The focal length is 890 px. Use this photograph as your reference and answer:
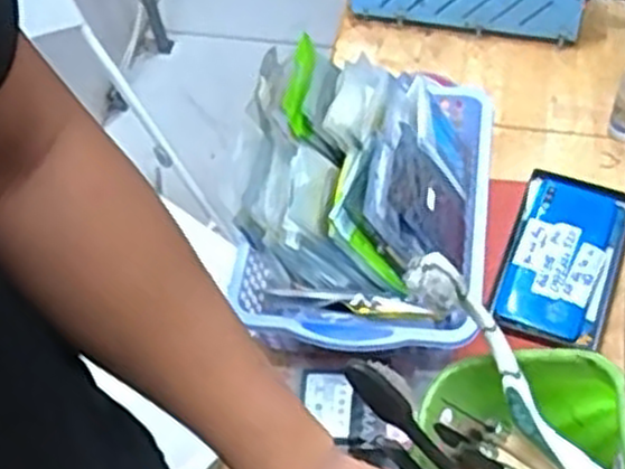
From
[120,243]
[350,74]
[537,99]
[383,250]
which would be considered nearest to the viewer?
[120,243]

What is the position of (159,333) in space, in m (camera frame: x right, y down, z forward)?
(-0.079, 0.052, 0.474)

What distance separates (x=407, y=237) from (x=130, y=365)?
0.27 meters

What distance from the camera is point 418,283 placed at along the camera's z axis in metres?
0.31

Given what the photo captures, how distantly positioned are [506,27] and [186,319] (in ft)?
1.95

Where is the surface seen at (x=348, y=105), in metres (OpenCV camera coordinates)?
(0.032, -0.111, 0.769)

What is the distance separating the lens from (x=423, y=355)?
720 mm

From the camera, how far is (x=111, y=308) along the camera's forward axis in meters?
0.47

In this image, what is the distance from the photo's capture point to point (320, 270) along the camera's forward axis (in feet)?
2.44

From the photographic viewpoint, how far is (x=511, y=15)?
92.0cm

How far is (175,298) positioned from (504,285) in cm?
39.4

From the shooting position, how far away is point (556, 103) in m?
0.89

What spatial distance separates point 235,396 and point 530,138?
1.647 ft

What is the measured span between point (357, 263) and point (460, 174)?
5.70 inches

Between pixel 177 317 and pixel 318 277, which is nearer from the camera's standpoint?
pixel 177 317

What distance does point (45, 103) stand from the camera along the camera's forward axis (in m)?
0.42

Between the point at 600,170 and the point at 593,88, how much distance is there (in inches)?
4.07

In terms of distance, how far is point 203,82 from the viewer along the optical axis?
1.97 meters

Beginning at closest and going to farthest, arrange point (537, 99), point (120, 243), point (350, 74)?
point (120, 243), point (350, 74), point (537, 99)

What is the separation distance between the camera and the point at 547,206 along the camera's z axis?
0.80 m

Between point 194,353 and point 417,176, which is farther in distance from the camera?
point 417,176

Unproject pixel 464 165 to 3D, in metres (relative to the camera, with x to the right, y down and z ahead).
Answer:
(0.139, -0.064, 0.809)

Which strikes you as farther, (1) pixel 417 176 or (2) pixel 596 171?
(2) pixel 596 171
